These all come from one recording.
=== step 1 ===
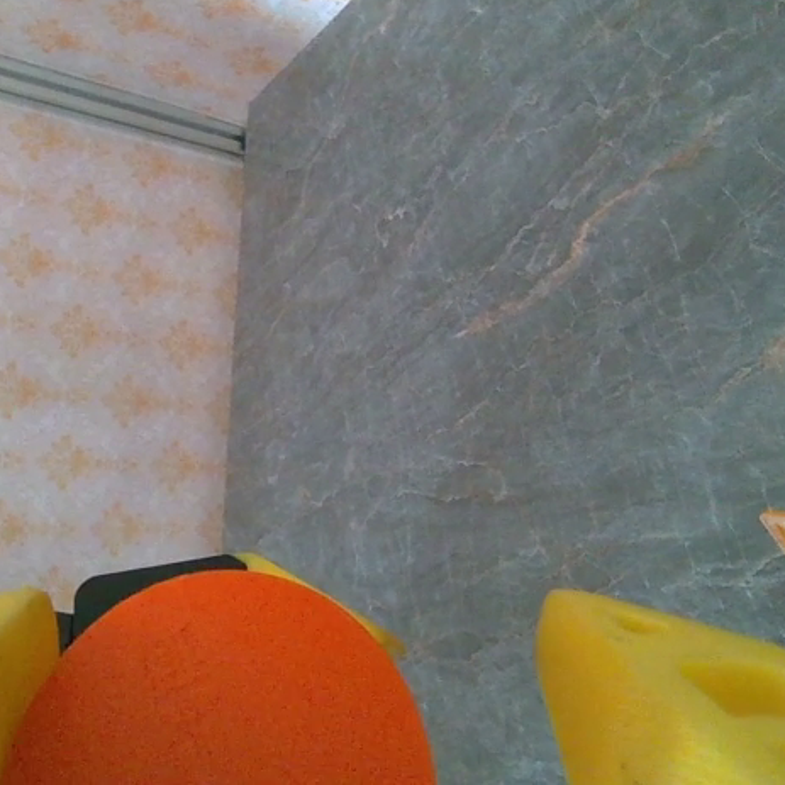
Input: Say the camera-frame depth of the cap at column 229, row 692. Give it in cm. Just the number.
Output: 8
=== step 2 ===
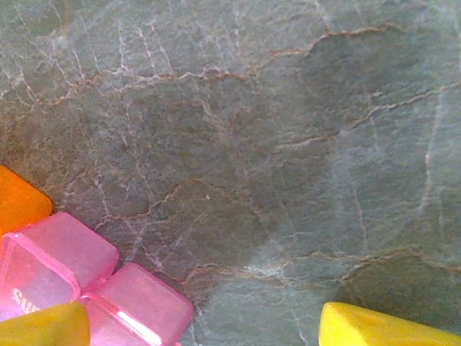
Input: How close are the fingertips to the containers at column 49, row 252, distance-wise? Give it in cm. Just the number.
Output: 5
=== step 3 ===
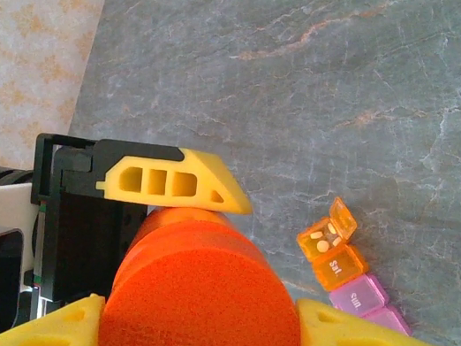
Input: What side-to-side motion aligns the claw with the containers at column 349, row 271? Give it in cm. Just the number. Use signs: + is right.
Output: 12
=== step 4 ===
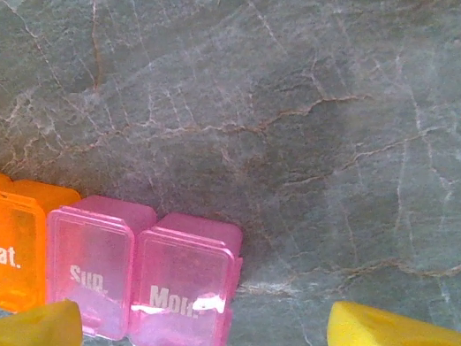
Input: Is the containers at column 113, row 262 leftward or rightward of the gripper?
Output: left
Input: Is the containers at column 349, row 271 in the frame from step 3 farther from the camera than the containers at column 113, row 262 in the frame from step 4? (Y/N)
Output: Y
